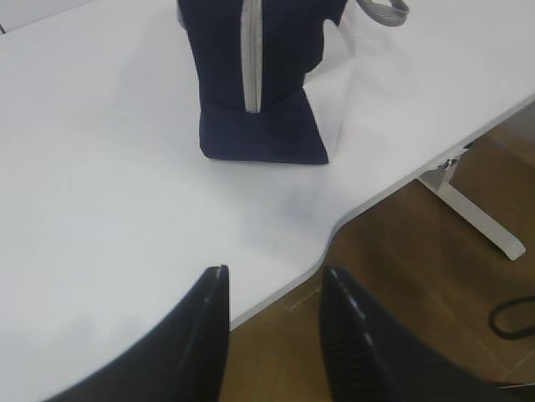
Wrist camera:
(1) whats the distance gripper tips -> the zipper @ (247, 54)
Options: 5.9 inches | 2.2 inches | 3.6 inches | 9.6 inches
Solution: 9.6 inches
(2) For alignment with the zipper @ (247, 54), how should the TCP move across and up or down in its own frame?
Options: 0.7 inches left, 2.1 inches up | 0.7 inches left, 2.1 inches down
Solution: 0.7 inches left, 2.1 inches up
